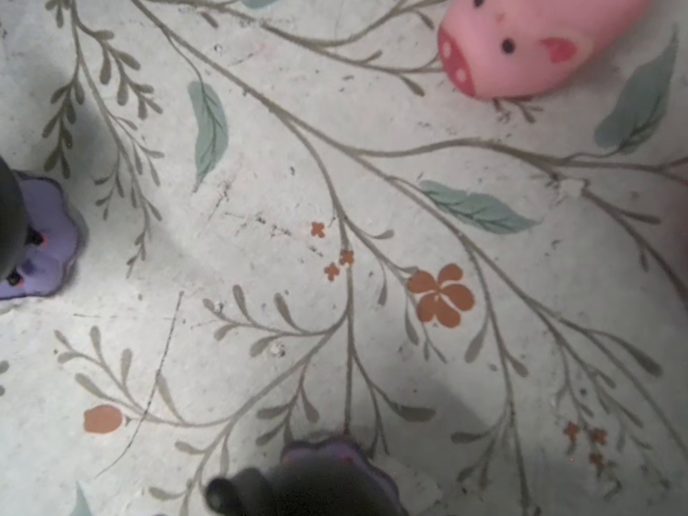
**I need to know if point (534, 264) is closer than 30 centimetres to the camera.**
yes

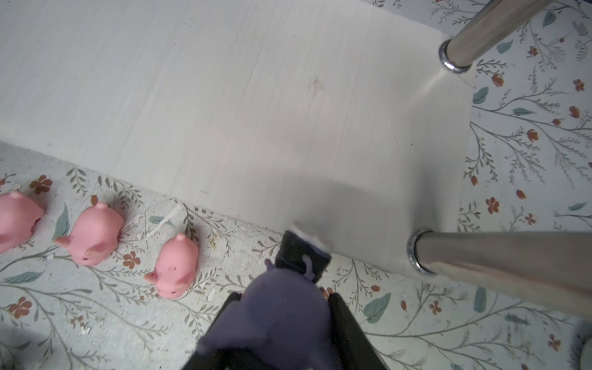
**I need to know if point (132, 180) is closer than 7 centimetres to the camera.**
no

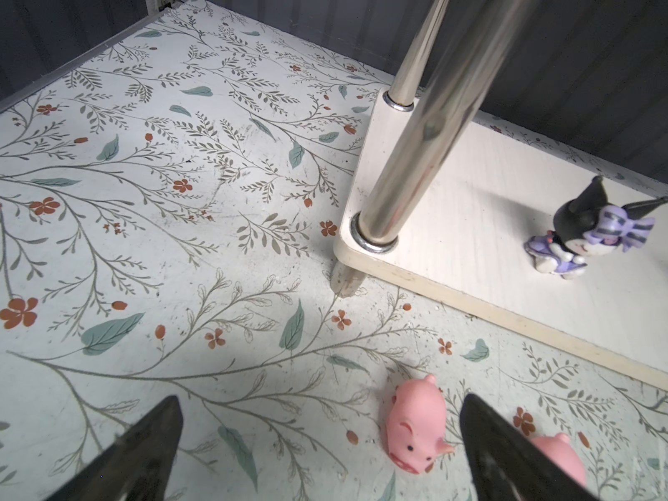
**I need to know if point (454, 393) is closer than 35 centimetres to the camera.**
yes

